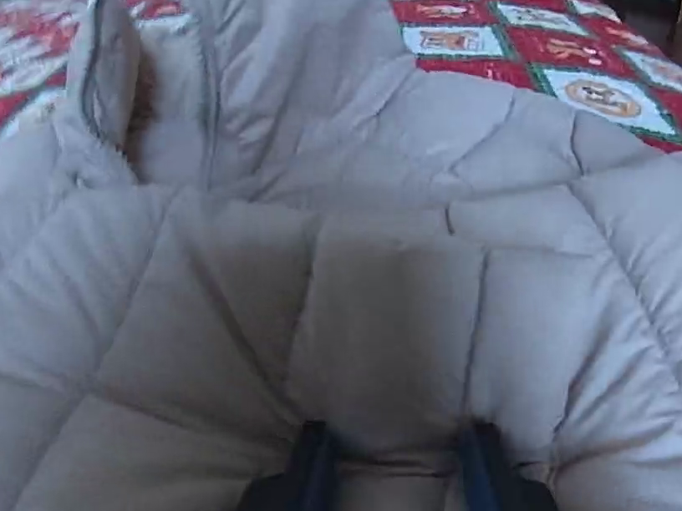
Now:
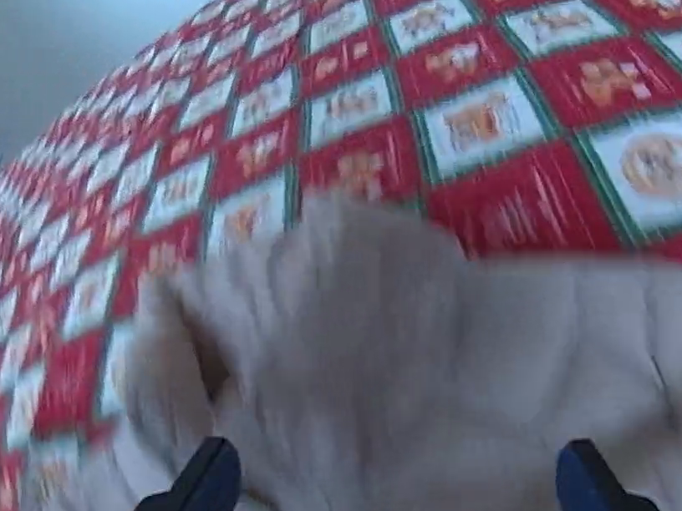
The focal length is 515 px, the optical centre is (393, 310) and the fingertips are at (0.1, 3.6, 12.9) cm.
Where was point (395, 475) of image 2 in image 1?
[294, 172]
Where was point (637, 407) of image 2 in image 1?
[550, 168]
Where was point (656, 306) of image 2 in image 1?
[582, 123]
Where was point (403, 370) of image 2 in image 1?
[328, 116]
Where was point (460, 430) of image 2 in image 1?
[371, 152]
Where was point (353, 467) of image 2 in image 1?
[252, 165]
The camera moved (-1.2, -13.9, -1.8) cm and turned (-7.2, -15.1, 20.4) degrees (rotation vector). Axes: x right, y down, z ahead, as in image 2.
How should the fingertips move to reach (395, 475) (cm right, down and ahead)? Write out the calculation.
Same point in image 1: (294, 172)
Lens distortion: small
With the camera's turn undone = (294, 172) rotated by (7.2, 15.1, -20.4) degrees = (373, 126)
Parallax in y = 126 − 475 = -349 px
Pixels from centre = 126 − 310 = -184 px
Depth = (focal length × move down − pixels from centre × move ahead) ÷ parallax = (515 × (-13.9) − (-184) × (-1.8)) ÷ (-349) = (-7158.5 − 331.2) ÷ (-349) = -7489.7 ÷ (-349) = 21.5 cm
Right of the camera ≈ 0.1 cm
Down from the camera ≈ 7.1 cm
Offset = (right, down, depth) − fingertips = (0.1, 7.1, 21.5) − (0.1, 3.6, 12.9) = (0.0, 3.5, 8.6) cm
Between the fingers? no
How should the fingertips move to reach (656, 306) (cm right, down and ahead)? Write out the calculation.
Same point in image 1: (582, 123)
Lens distortion: too large to triangulate
Estimated depth ≈ 19.0 cm
Right of the camera ≈ 10.7 cm
Down from the camera ≈ -0.2 cm
Offset = (right, down, depth) − fingertips = (10.7, -0.2, 19.0) − (0.1, 3.6, 12.9) = (10.6, -3.8, 6.1) cm
Between the fingers? no
